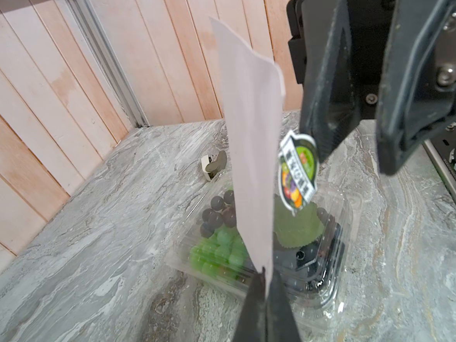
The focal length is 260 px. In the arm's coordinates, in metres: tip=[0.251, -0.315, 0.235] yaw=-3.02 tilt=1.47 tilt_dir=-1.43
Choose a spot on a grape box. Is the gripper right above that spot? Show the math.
Grape box: at (219, 253)
Spot straight below the gripper: (266, 282)
Offset right in the image ≈ -0.096 m
Offset up in the image ≈ 0.136 m
Image right, in the arm's axes = (cos(yaw), sin(yaw)) = (cos(-3.02), sin(-3.02)) = (-0.993, -0.121)
Image up, in the arm's axes = (-sin(yaw), cos(yaw)) = (0.121, -0.993)
Move = offset right × image right + offset up × image up = -0.096 × (-0.993, -0.121) + 0.136 × (0.121, -0.993) = (0.112, -0.123) m
Target = tip + move = (0.251, -0.315) + (0.112, -0.123) = (0.363, -0.438) m
Distance to move = √(0.112² + (-0.123)²) = 0.166 m
Lined up (within 0.02 m)? 0.166 ≥ 0.02, so no
